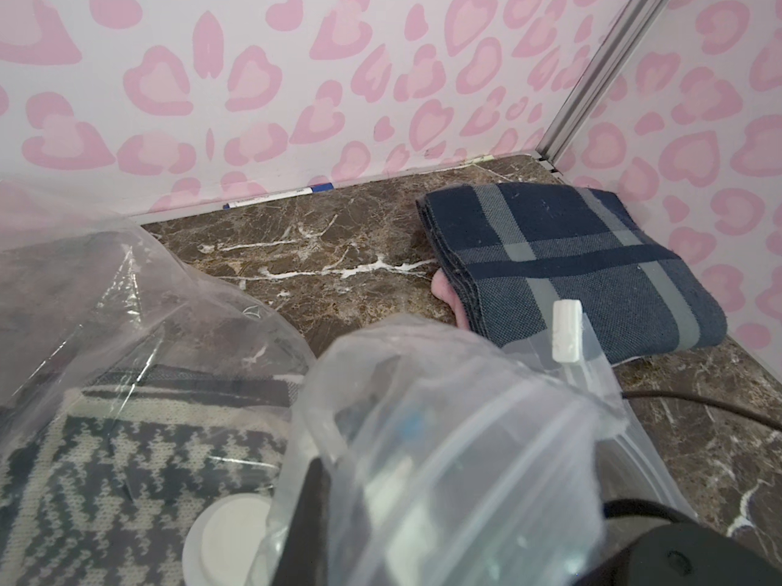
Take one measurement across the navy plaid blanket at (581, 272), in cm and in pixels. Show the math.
Real span ~ 29.4 cm
Endpoints: (435, 251), (707, 291)
Span in pixels = sqrt((707 - 435)**2 + (291 - 251)**2) = 275 px
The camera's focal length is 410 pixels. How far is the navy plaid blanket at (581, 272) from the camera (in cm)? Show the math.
Depth = focal length * real span / span in pixels = 410 * 29.4 / 275 = 43.8 cm
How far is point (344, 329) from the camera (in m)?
0.39
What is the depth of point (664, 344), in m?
0.39
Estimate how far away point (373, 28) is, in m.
0.43
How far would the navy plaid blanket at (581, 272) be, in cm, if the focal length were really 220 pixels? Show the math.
Depth = focal length * real span / span in pixels = 220 * 29.4 / 275 = 23.5 cm
